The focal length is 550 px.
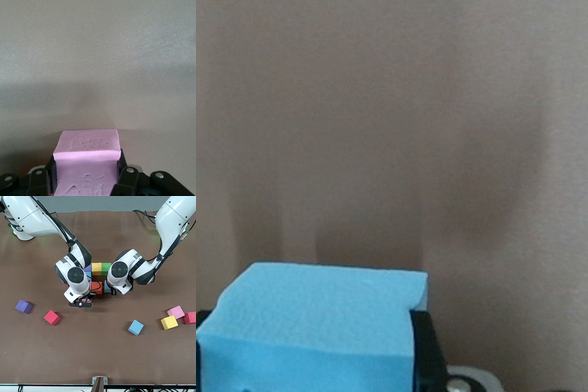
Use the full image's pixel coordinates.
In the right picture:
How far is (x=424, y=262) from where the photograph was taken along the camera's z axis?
196 mm

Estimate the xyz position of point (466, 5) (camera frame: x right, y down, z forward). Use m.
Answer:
(0.024, -0.061, 0.172)

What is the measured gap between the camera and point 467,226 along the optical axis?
0.190m

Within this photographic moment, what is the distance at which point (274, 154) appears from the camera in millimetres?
193

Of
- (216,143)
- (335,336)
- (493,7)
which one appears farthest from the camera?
(216,143)

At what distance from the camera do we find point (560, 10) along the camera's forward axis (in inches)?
6.64

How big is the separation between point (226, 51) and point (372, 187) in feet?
0.233

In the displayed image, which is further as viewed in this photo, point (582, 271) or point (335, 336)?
point (582, 271)

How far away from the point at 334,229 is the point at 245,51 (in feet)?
0.233

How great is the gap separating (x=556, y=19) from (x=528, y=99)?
0.085 ft

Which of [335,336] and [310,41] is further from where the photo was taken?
[310,41]

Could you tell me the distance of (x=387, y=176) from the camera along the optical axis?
0.189m

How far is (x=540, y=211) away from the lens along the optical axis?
0.608 feet

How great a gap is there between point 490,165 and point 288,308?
0.081m

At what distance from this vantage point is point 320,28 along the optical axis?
18.0cm

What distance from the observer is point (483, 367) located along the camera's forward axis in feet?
0.665

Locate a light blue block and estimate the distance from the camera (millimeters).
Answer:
(309, 351), 132 millimeters

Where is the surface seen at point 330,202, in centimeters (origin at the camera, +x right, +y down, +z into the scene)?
(-2.2, 0.2, 19.5)
